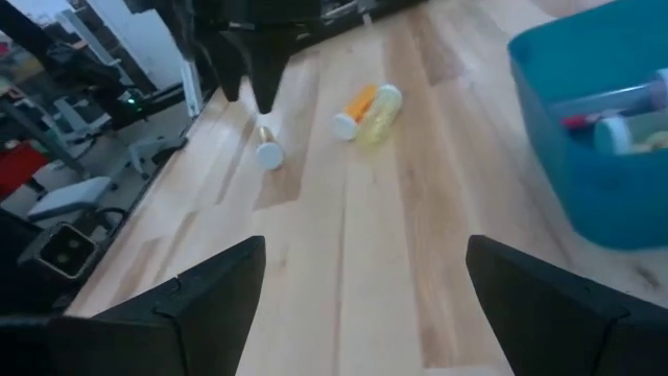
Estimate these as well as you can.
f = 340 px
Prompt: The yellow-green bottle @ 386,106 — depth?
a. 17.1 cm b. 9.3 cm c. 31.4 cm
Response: c. 31.4 cm

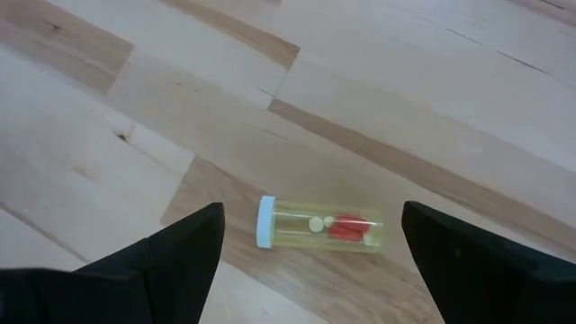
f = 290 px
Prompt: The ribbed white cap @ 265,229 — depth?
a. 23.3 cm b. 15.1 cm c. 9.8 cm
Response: b. 15.1 cm

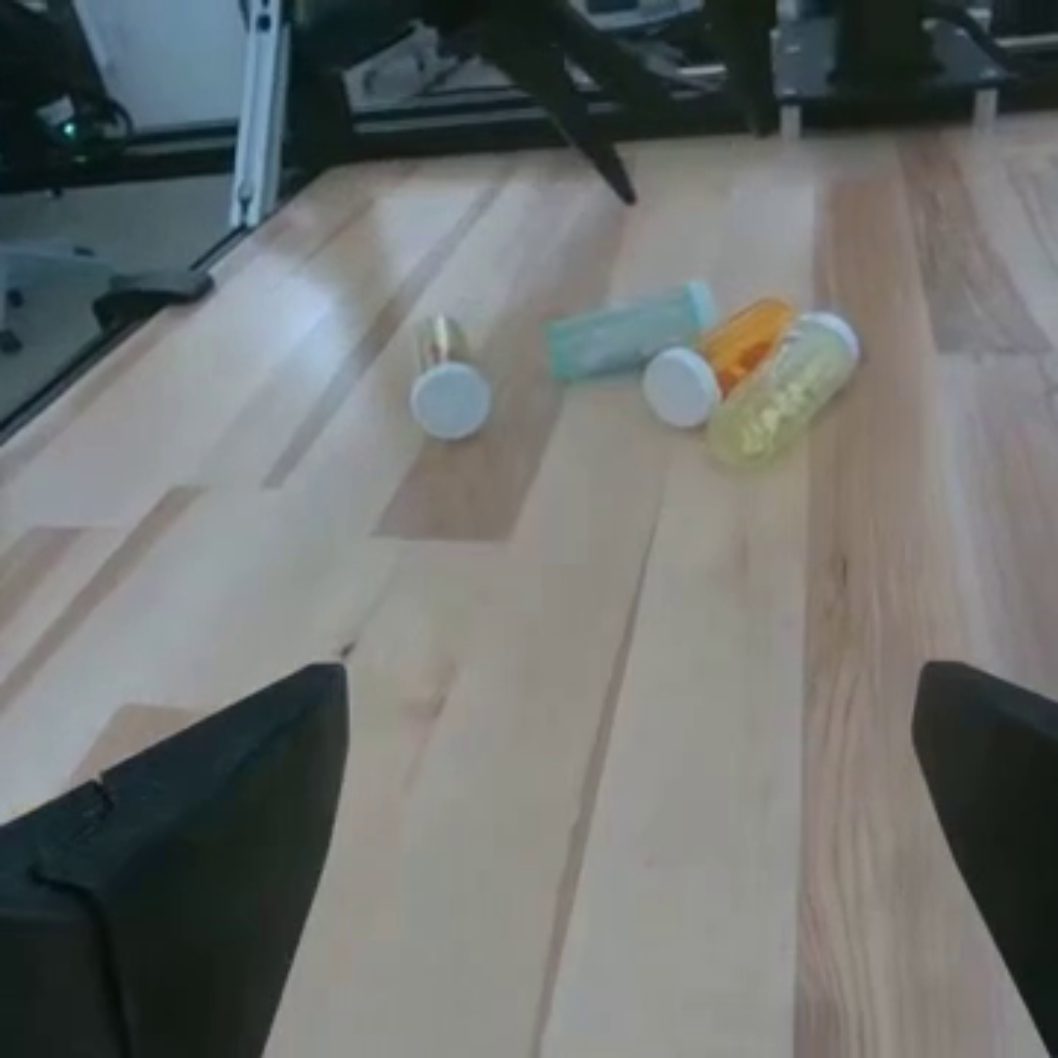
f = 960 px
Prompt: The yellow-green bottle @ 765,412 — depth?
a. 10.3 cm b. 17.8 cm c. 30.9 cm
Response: c. 30.9 cm

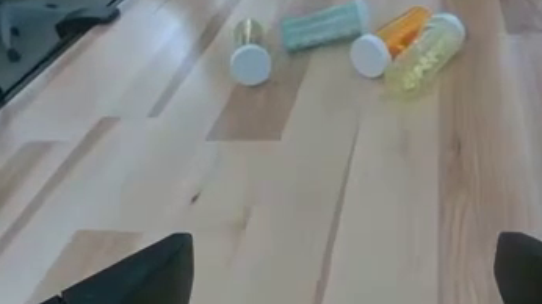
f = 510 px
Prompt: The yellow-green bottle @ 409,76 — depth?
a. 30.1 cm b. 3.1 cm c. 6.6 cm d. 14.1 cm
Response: a. 30.1 cm

